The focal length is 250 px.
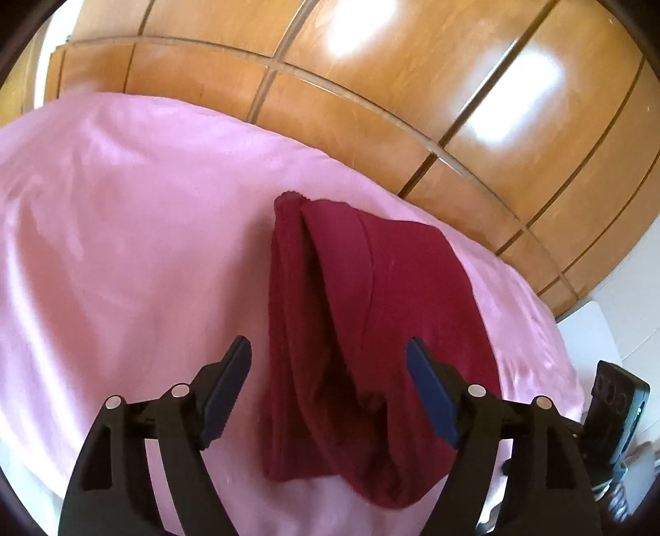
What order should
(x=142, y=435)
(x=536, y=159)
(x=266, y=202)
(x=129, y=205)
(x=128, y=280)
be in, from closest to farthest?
1. (x=142, y=435)
2. (x=128, y=280)
3. (x=129, y=205)
4. (x=266, y=202)
5. (x=536, y=159)

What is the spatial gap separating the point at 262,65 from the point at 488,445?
1.811 ft

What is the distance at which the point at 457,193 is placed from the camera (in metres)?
0.53

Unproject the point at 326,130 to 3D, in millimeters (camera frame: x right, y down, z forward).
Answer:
(-10, -281, 448)

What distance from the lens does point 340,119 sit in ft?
1.41

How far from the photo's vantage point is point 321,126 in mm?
442

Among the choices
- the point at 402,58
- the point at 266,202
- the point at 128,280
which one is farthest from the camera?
the point at 402,58

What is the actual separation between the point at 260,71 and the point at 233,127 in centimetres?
14.7

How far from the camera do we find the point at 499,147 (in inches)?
16.93

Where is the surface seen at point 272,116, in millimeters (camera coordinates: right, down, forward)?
(-114, -306, 425)

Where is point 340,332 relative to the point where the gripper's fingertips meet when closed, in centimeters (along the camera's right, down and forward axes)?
(0.6, 0.2, 2.5)

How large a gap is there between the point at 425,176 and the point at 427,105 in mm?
162

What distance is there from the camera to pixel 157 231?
17.8 cm

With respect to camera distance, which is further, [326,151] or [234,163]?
[326,151]

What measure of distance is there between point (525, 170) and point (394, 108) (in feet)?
1.18

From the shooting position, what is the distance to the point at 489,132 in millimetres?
410

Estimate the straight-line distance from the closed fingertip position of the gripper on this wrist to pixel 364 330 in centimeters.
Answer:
3.8

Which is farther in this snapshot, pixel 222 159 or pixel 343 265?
pixel 222 159

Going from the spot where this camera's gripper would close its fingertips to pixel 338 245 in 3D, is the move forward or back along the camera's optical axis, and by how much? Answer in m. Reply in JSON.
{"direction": "forward", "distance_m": 0.057}

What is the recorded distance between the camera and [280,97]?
0.40m

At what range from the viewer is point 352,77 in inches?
14.46

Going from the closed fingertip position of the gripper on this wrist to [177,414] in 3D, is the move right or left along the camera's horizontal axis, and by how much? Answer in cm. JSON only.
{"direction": "left", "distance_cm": 4.2}

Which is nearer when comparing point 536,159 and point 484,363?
point 484,363

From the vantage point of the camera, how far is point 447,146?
0.45m

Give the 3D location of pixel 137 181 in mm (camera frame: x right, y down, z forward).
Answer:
(-197, -93, 193)

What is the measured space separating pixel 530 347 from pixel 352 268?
0.48m

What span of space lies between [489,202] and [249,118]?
22.93 inches
